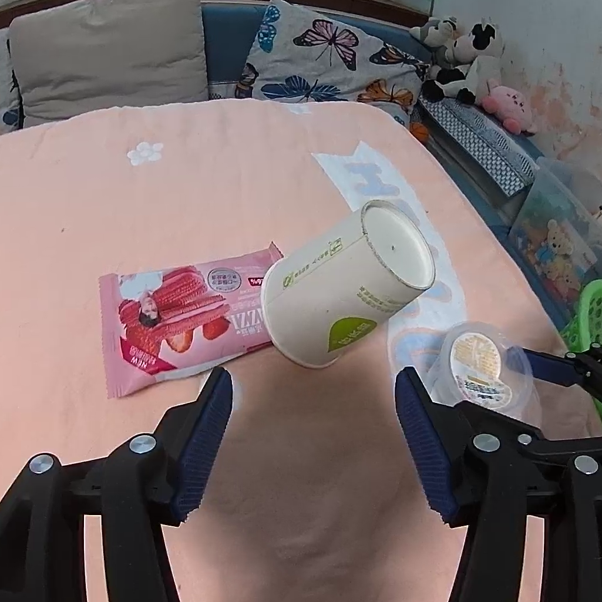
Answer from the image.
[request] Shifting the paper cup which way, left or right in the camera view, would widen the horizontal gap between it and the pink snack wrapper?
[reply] right
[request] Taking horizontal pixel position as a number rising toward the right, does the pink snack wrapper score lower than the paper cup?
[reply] yes
